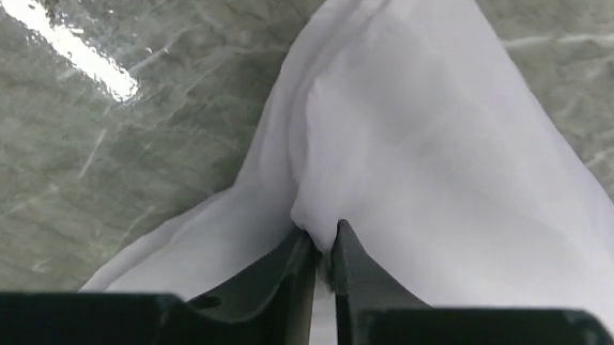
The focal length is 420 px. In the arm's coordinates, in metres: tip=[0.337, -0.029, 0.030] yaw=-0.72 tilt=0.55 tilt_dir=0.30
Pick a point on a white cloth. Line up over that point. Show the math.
White cloth: pixel (404, 128)
Where the gripper would land: (324, 226)
Error right in the image ≈ 0.035 m
Error up in the image ≈ 0.030 m
Image right, in the arm's axes = (cos(yaw), sin(yaw)) = (cos(-0.72), sin(-0.72)) = (0.752, -0.659)
Image up, in the arm's axes = (-sin(yaw), cos(yaw)) = (0.659, 0.752)
Move = error right × image right + error up × image up = 0.035 × (0.752, -0.659) + 0.030 × (0.659, 0.752) = (0.046, -0.001) m
Target = tip + move = (0.337, -0.029) + (0.046, -0.001) = (0.383, -0.030) m
Distance to move = √(0.046² + (-0.001)²) = 0.046 m
Lined up before the move (within 0.02 m)? 0.046 ≥ 0.02, so no
